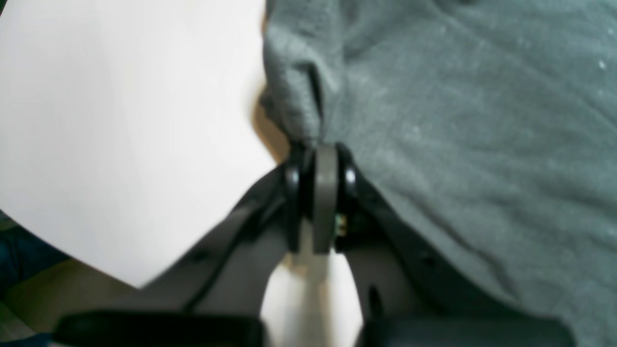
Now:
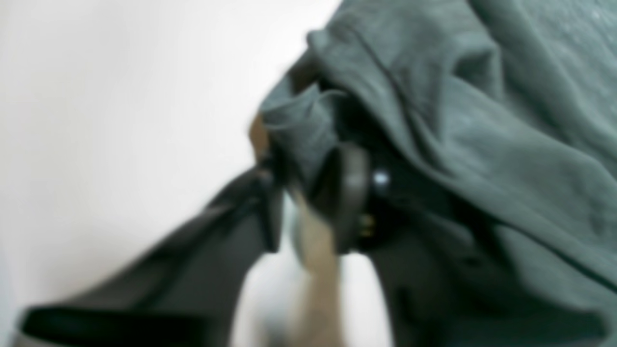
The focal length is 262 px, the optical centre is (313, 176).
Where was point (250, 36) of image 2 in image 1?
out of view
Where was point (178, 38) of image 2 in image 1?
out of view
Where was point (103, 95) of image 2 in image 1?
out of view
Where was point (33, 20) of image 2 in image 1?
out of view
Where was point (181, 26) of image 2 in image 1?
out of view
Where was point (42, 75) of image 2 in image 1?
out of view
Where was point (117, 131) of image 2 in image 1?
out of view
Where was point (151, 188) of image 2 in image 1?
out of view
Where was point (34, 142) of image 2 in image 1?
out of view
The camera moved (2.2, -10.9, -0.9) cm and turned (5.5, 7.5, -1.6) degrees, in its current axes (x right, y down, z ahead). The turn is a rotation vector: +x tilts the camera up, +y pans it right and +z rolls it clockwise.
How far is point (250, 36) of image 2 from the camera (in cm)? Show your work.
In image 1: out of view, so can't triangulate
Depth ≈ 11.2 cm
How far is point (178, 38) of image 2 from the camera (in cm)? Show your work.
In image 1: out of view, so can't triangulate
Depth ≈ 11.1 cm
